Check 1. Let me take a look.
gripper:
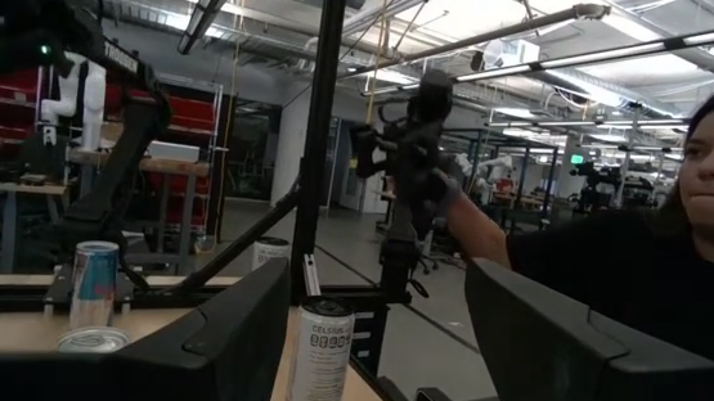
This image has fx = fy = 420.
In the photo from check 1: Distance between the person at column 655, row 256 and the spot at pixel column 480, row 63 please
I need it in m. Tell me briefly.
Around 4.27 metres.
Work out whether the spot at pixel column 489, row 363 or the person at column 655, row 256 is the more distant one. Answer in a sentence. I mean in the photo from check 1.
That would be the person at column 655, row 256.
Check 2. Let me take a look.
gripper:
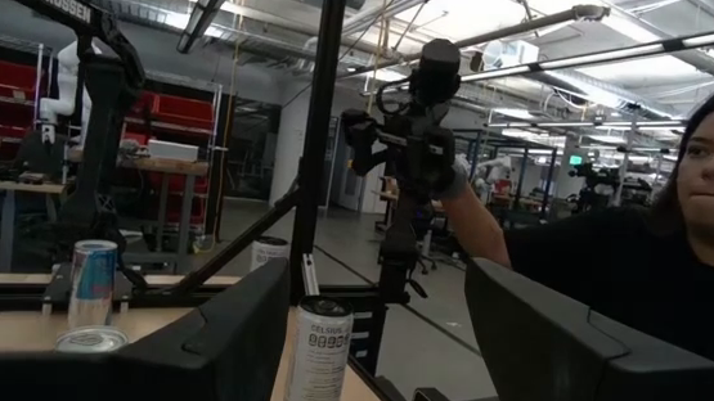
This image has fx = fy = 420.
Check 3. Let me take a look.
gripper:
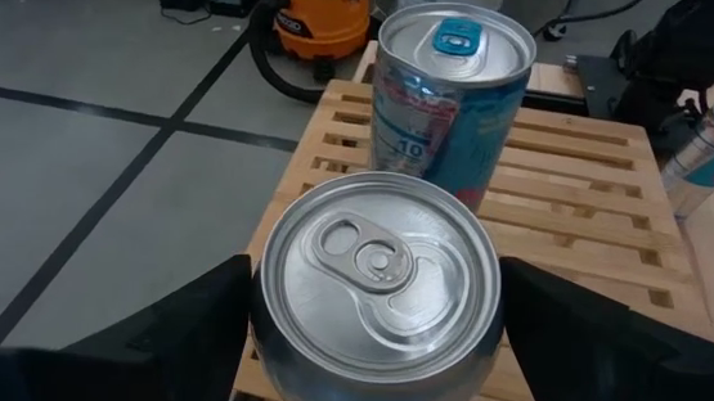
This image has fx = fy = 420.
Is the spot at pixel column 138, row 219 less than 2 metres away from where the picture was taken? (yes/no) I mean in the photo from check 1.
No
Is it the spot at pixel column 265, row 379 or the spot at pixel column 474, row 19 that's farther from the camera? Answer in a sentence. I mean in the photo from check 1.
It would be the spot at pixel column 474, row 19.
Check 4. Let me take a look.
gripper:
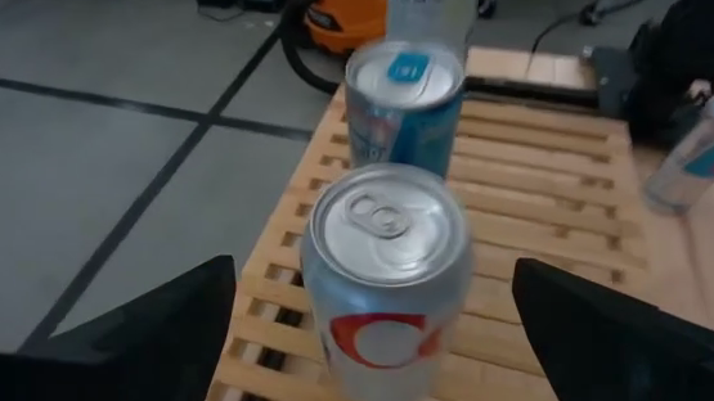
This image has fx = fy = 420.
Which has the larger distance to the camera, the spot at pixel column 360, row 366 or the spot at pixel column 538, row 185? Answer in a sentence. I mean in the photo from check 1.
The spot at pixel column 538, row 185 is farther.
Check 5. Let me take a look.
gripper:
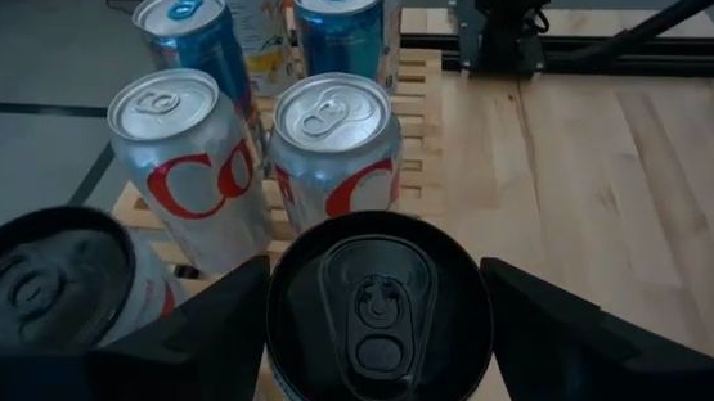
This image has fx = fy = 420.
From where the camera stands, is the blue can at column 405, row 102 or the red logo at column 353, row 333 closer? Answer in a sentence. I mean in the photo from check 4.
That's the red logo.
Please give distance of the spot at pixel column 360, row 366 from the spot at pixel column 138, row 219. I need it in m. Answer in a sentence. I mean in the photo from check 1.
I'd say 3.32 metres.
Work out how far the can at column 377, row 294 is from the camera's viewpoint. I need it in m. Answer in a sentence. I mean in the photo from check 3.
The depth is 0.09 metres.
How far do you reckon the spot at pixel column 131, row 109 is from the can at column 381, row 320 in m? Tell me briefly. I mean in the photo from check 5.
Around 0.16 metres.
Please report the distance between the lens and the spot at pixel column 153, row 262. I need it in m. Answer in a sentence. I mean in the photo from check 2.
It's 3.08 metres away.
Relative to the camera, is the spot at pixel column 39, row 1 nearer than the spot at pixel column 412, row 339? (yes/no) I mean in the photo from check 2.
Yes
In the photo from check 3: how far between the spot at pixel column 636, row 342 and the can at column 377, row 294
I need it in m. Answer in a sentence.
That's roughly 0.05 metres.
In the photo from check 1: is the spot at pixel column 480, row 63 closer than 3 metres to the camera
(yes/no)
No
